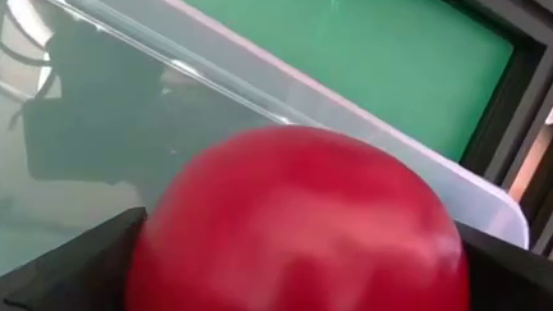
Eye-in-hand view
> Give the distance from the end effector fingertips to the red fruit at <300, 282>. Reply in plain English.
The gap between the jaw tips and the red fruit at <300, 282> is about 1.7 inches.
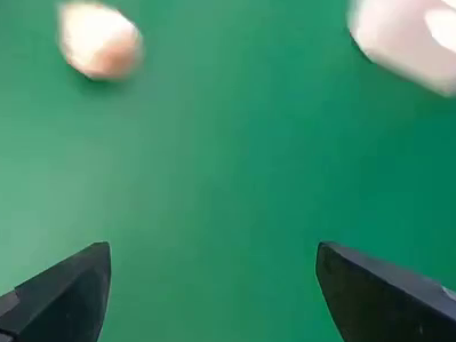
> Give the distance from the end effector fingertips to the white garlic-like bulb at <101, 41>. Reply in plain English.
The gap between the jaw tips and the white garlic-like bulb at <101, 41> is about 7.2 inches.
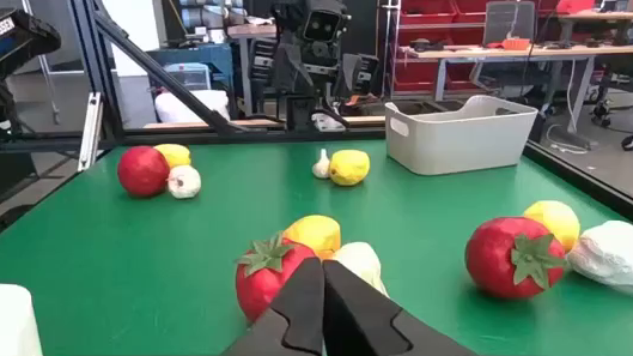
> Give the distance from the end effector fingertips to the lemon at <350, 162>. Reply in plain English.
The gap between the jaw tips and the lemon at <350, 162> is about 16.9 inches.
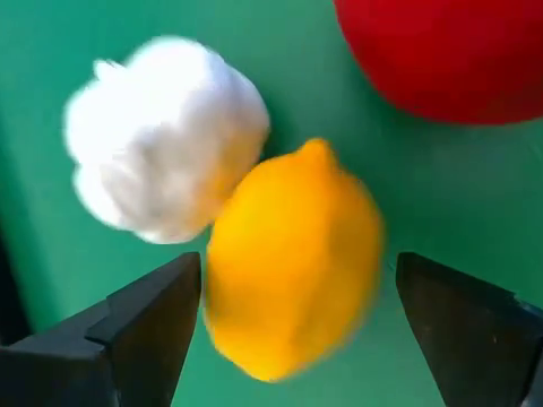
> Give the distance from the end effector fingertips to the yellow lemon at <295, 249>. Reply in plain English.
The gap between the jaw tips and the yellow lemon at <295, 249> is about 1.0 inches.
